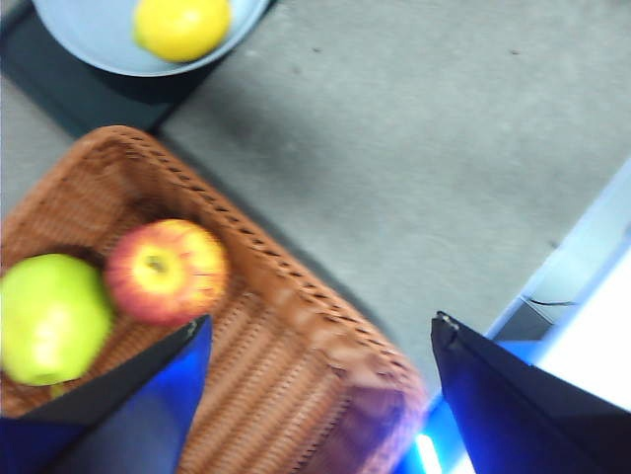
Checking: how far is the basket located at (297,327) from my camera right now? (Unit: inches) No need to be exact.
~13 inches
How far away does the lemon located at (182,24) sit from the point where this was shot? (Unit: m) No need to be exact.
~0.33 metres
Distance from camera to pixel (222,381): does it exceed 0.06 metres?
yes
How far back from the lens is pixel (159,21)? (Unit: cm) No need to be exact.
~33 centimetres
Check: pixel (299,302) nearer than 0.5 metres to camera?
yes
